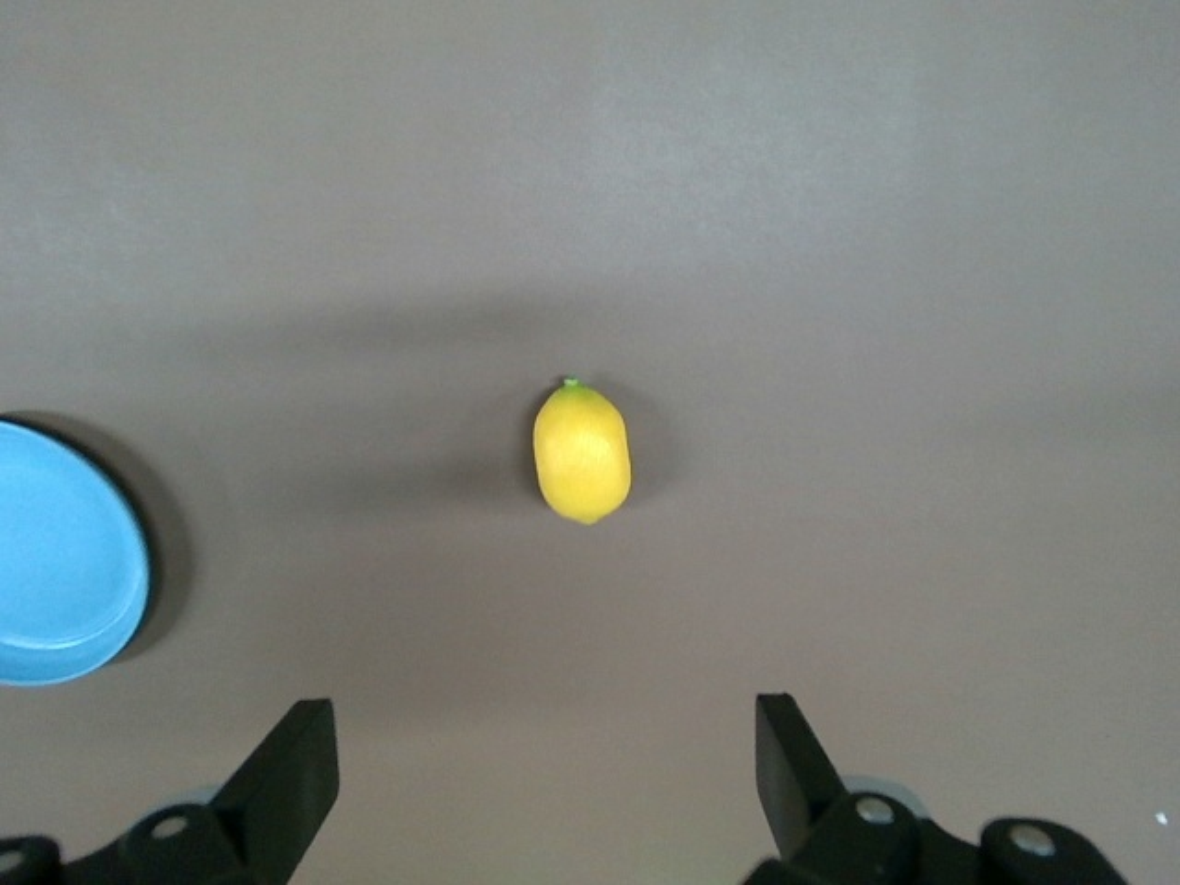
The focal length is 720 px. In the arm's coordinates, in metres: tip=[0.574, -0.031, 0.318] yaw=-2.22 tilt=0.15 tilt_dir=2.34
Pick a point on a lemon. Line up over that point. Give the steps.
Lemon: pixel (579, 432)
Where the gripper would land: (582, 424)
Error right in the image ≈ -0.001 m
Error up in the image ≈ -0.004 m
Image right, in the arm's axes = (cos(yaw), sin(yaw)) = (cos(-2.22), sin(-2.22)) = (-0.605, -0.797)
Image up, in the arm's axes = (-sin(yaw), cos(yaw)) = (0.797, -0.605)
Move = error right · image right + error up · image up = -0.001 · (-0.605, -0.797) + (-0.004) · (0.797, -0.605) = (-0.003, 0.003) m
Goal = tip + move = (0.574, -0.031) + (-0.003, 0.003) = (0.571, -0.028) m
Distance to move = √((-0.003)² + 0.003²) = 0.004 m
Lined up before moving (within 0.02 m)? 0.004 < 0.02, so yes
